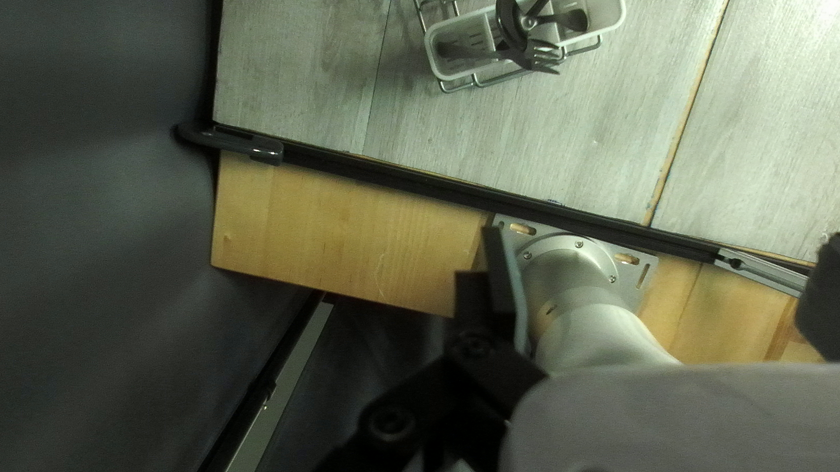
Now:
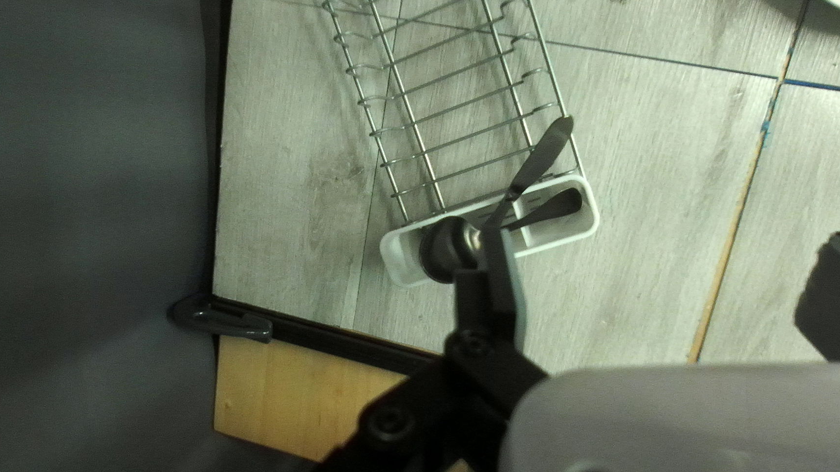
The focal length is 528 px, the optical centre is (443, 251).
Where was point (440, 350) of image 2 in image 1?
[447, 176]
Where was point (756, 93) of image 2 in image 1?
out of view
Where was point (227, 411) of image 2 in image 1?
[226, 245]
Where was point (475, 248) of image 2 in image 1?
[525, 27]
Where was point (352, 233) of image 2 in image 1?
[366, 54]
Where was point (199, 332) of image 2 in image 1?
[200, 158]
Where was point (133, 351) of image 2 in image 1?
[149, 158]
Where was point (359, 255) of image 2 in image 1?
[372, 77]
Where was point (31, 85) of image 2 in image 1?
out of view
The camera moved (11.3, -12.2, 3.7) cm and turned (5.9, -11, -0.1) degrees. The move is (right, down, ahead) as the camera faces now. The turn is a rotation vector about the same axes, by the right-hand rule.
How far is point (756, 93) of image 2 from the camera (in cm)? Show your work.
Match in image 1: out of view, so can't triangulate
Depth by eye ≈ 40.7 cm
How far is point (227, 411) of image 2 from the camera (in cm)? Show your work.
Match in image 1: (226, 245)
Lens distortion: small
With the camera's turn undone = (226, 245) rotated by (-5.9, 11, 0.1) degrees = (337, 298)
Parallax in y = 298 − 411 = -113 px
Pixels from centre = 298 − 251 = 47 px
Depth = (focal length × move down − pixels from centre × move ahead) / parallax = (528 × (-12.2) − 47 × 3.7) / (-113) = (-6441.6 − 173.9) / (-113) = -6615.5 / (-113) = 58.5 cm
